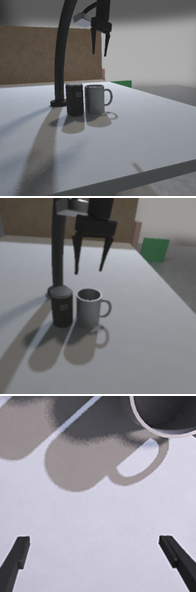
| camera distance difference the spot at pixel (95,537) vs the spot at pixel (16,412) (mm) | 63 |
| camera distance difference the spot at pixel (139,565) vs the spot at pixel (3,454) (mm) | 58 |
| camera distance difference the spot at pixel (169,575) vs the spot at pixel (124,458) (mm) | 62 |
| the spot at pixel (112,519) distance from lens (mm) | 363 |
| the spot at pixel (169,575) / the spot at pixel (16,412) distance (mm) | 325 |
